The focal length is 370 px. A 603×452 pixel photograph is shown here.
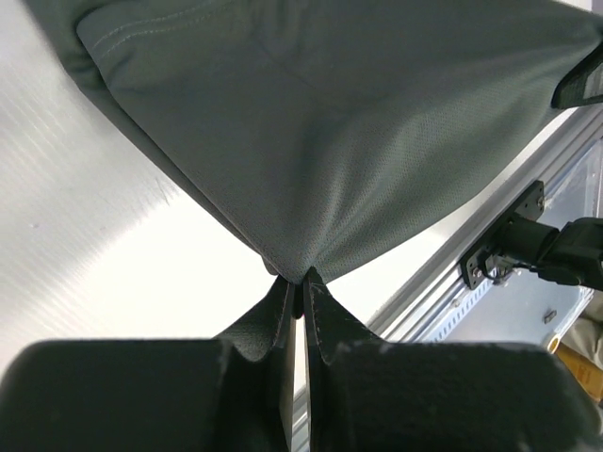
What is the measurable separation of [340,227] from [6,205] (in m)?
0.20

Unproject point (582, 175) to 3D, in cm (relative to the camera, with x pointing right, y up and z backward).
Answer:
(50.7, 10.2, -66.4)

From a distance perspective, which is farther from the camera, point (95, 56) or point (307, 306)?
point (95, 56)

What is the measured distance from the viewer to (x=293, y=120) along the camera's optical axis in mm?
181

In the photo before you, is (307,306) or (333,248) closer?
(307,306)

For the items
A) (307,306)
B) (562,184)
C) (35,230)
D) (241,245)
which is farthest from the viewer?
(562,184)

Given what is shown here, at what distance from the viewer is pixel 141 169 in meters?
0.25

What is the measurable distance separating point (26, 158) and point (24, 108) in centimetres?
2.8

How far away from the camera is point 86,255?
0.25m

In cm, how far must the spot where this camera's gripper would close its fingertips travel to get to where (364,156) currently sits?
5.5

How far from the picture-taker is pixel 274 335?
80 millimetres

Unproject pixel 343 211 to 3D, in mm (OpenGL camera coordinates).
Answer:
(15, 8, -143)

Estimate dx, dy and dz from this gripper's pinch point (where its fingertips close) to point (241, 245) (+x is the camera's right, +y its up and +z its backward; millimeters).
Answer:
(-51, 6, -162)

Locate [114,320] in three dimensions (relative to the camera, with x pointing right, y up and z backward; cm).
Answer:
(-14.0, -6.6, -27.2)

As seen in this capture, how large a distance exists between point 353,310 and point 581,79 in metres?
0.30

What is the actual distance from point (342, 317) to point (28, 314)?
0.793ft

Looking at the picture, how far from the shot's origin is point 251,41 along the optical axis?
224 mm

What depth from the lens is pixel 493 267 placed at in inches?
21.93

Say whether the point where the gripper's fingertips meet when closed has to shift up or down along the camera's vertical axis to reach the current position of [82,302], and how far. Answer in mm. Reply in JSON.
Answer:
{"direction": "down", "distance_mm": 32}

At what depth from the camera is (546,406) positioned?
0.099 feet

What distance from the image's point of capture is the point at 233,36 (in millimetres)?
224

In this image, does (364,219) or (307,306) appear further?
(364,219)

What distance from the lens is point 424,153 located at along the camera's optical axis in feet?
0.54

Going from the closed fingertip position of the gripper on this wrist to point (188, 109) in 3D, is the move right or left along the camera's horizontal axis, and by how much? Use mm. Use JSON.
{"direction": "left", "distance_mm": 58}

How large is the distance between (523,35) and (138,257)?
0.28 meters

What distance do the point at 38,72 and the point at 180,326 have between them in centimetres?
20.0

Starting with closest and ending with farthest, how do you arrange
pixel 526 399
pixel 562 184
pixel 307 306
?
pixel 526 399 → pixel 307 306 → pixel 562 184
